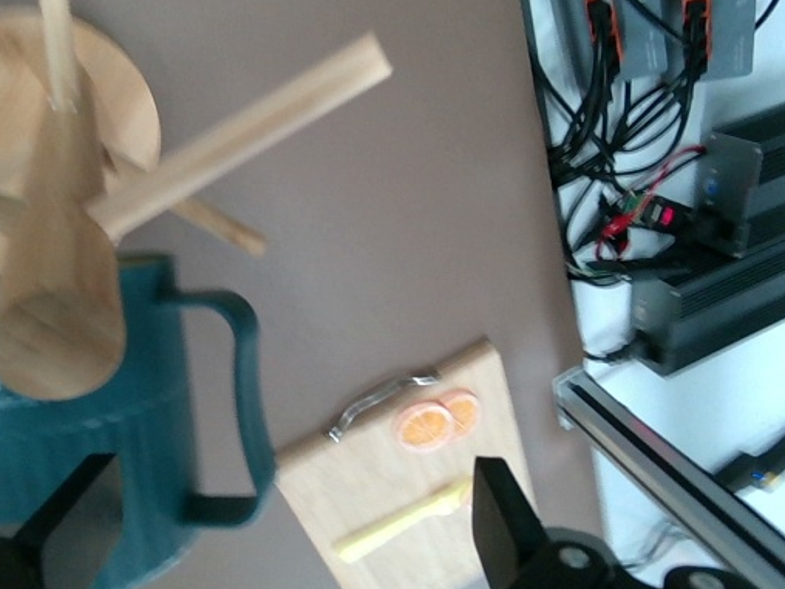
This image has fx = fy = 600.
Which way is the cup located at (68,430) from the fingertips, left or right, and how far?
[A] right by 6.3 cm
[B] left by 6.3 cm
[B]
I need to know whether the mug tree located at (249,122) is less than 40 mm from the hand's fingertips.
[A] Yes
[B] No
[B]
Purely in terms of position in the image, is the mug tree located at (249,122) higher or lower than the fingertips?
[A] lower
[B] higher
[B]
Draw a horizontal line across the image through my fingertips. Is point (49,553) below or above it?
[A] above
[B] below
[B]
